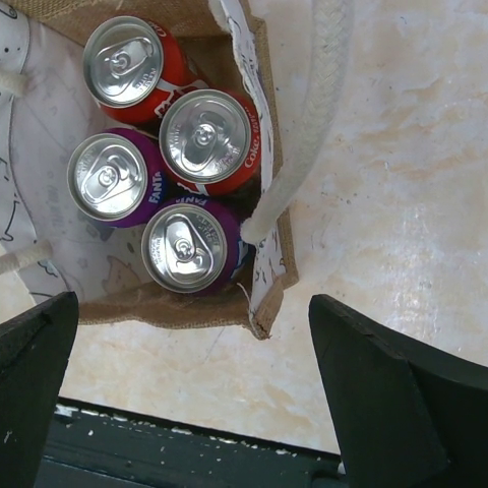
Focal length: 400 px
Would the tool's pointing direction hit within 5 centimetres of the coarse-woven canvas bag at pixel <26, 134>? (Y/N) N
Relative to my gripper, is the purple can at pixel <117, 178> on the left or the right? left
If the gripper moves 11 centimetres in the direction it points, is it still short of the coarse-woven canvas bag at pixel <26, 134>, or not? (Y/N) Y
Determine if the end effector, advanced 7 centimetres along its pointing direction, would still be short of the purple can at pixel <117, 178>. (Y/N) Y
